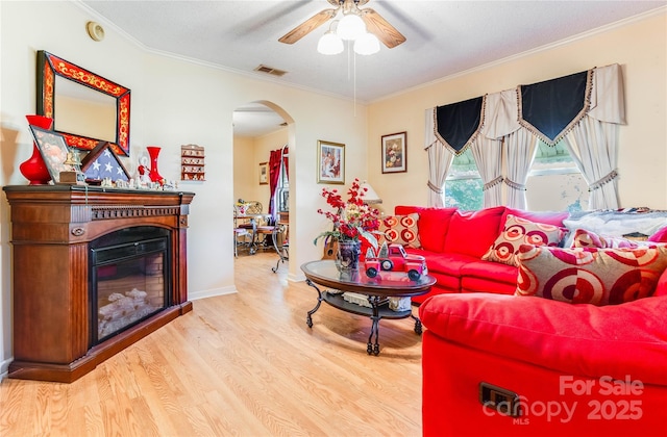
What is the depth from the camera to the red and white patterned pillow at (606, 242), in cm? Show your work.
Edge pixels: (572, 241), (647, 243)
Real size across the view: about 33.2 cm
Size in the image = sqrt((647 - 572)^2 + (243 - 241)^2) = 75 px
Focal length: about 330 px
Distance = focal length * real size / size in the image = 330 * 33.2 / 75 = 146.1 cm
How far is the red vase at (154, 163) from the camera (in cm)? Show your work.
Edge pixels: (153, 146), (156, 182)
Real size across the view: about 34.2 cm
Size in the image = sqrt((156 - 153)^2 + (182 - 146)^2) = 36 px
Distance = focal length * real size / size in the image = 330 * 34.2 / 36 = 313.5 cm
